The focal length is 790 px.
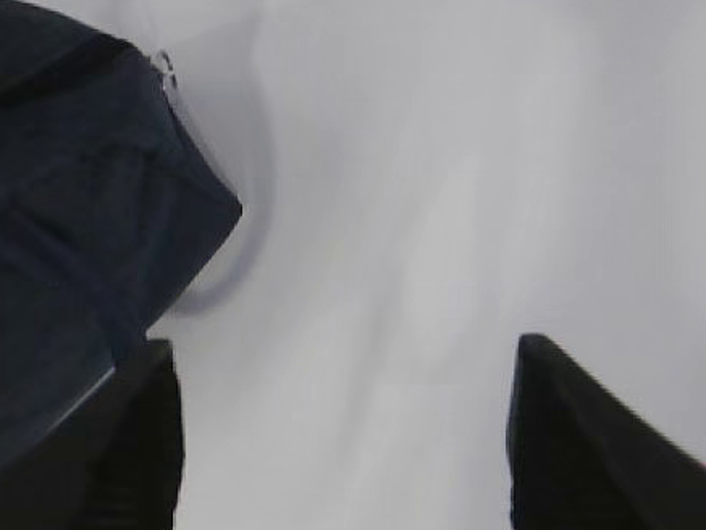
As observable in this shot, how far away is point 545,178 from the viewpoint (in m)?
0.440

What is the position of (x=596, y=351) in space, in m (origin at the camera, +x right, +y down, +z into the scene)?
(0.131, 0.046, 0.432)

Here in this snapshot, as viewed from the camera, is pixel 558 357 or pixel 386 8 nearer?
pixel 558 357

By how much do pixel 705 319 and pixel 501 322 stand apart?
0.108 meters

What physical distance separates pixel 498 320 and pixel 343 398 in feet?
0.310

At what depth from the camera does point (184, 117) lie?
0.446 meters

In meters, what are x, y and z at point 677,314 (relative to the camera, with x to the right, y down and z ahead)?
(0.175, 0.026, 0.432)

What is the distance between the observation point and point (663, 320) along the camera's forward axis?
0.432 meters

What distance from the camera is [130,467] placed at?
0.311 feet

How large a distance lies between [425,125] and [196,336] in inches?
6.84

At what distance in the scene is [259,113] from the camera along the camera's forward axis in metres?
0.446

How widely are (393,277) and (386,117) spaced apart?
9.0 cm

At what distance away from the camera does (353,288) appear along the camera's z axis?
43.9cm

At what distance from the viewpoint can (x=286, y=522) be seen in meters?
0.431

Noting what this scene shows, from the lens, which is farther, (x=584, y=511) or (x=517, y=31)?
(x=517, y=31)

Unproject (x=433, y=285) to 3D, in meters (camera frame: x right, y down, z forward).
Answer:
(0.045, 0.011, 0.438)

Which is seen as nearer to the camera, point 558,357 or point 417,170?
point 558,357

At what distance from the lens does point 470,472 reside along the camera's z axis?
43.1 centimetres

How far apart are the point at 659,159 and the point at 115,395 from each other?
40.1 centimetres

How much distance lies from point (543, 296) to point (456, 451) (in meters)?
0.096

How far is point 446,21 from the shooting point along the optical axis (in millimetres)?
448
